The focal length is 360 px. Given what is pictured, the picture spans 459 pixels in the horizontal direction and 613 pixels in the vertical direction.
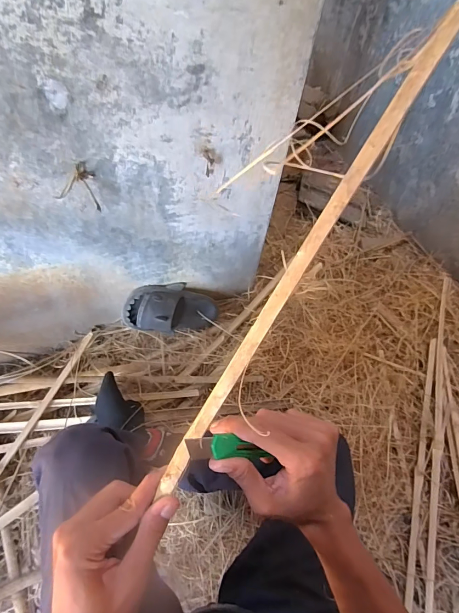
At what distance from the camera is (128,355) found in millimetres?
1068

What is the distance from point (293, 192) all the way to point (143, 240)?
888 mm

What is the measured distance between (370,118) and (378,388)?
106.0 centimetres

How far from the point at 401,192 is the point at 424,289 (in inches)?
16.86

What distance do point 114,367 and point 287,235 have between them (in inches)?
31.12

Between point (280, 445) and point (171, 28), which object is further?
point (171, 28)

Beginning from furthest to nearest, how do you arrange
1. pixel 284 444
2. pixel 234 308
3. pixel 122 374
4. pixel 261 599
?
pixel 234 308 → pixel 122 374 → pixel 261 599 → pixel 284 444

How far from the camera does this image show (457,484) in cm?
87.8

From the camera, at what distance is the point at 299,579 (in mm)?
524

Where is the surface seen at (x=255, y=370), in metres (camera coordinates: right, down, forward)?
(0.067, 0.183, 0.968)

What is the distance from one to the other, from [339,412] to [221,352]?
0.358 metres

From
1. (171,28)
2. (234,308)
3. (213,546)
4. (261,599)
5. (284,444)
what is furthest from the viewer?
(234,308)

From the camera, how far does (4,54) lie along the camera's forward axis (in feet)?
1.718

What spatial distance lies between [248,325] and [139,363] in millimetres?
349

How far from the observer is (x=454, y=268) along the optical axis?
1298mm

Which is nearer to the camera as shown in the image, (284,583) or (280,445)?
(280,445)

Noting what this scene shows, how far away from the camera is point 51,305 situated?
35.77 inches

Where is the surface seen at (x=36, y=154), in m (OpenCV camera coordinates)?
(-0.331, -0.250, 0.633)

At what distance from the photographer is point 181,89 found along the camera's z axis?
0.653 meters

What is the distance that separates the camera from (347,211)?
1465mm

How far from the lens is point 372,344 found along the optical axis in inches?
43.37

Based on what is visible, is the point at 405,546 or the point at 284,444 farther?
the point at 405,546

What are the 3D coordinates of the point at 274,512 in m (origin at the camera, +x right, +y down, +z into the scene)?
(0.039, 0.182, 0.295)
